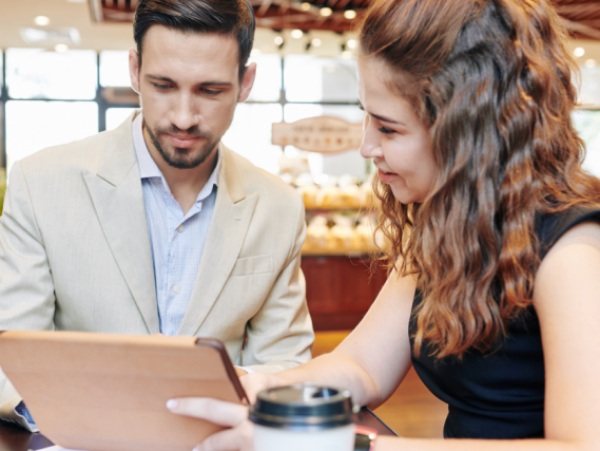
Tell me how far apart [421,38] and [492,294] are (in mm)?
443

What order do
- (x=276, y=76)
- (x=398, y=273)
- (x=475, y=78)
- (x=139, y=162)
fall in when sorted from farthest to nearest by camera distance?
1. (x=276, y=76)
2. (x=139, y=162)
3. (x=398, y=273)
4. (x=475, y=78)

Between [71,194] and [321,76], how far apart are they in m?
8.34

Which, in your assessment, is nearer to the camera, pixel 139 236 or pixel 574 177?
pixel 574 177

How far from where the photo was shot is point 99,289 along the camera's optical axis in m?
1.52

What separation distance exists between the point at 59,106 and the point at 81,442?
8860 mm

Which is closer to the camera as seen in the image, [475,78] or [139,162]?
[475,78]

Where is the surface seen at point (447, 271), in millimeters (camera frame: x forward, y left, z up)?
(1032, -253, -80)

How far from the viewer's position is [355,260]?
568 centimetres

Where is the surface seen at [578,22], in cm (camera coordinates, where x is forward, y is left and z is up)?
(757, -350, 255)

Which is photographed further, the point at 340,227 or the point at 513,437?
the point at 340,227

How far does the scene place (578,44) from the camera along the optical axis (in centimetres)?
862

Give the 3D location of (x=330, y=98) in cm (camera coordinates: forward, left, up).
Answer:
(962, -49, 203)

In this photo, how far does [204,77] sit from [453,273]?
0.82m

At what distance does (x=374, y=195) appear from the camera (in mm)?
1469

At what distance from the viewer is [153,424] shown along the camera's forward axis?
0.79 meters

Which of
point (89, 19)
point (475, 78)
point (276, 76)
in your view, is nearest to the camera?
point (475, 78)

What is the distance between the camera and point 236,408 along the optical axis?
2.42 feet

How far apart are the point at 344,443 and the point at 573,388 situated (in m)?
0.43

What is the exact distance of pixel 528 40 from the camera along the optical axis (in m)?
1.00

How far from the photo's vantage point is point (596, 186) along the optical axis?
105 centimetres

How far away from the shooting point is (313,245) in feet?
18.6

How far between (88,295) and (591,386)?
1.17 meters
